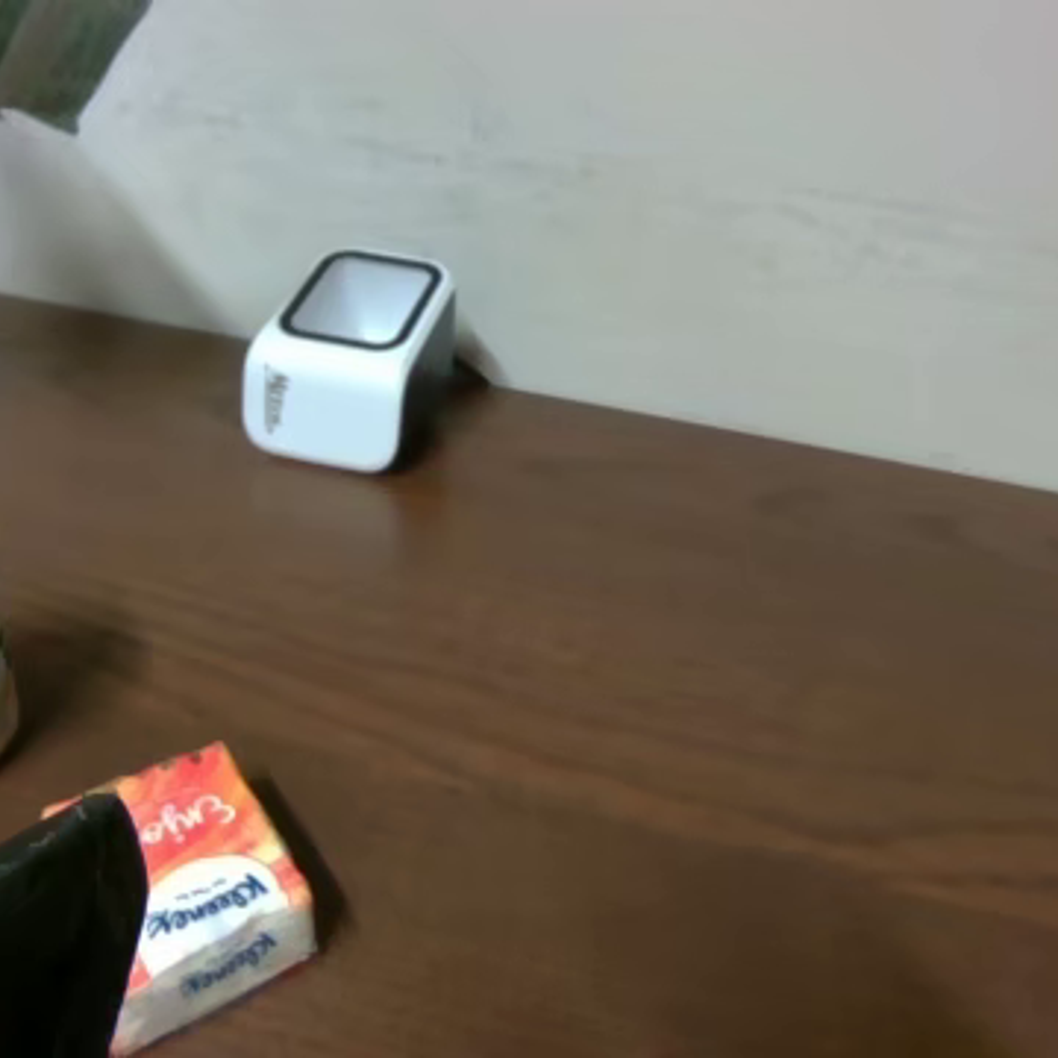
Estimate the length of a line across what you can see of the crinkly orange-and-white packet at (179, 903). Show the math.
Real size ≈ 6.9 cm
Edge pixels: (117, 780), (228, 1001)
Size in the image = sqrt((228 - 117)^2 + (1001 - 780)^2) = 247 px
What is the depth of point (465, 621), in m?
0.406
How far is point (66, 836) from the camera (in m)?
0.082
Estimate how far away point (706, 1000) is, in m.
0.265
